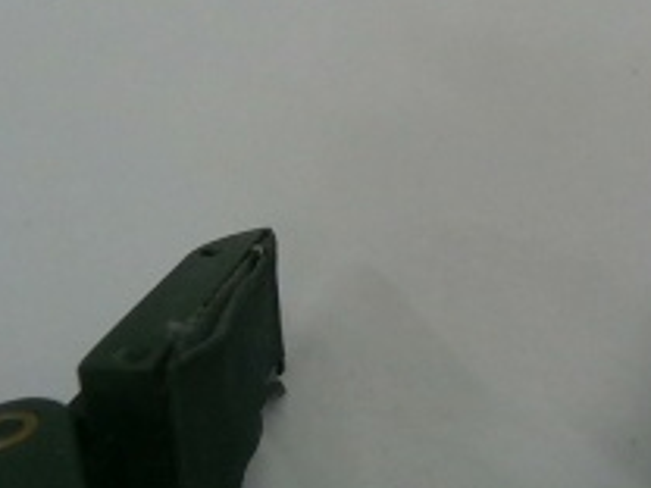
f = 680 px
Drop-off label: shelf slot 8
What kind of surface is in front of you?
A plain, pale grey or white surface
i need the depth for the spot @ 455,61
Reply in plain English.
It's 134 millimeters away.
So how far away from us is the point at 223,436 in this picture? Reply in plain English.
Somewhere near 76 millimeters.
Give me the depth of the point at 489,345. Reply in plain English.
Its depth is about 104 millimeters.
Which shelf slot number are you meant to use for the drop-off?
The drop-off is shelf slot 8.
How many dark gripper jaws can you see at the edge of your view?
I can see one dark gripper jaw.
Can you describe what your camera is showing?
Part of a dark gripper reaches in from the lower left over a plain, pale surface, with a faint shadow beside it.
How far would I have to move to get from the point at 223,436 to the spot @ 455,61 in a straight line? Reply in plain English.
My estimate is 89 millimeters.
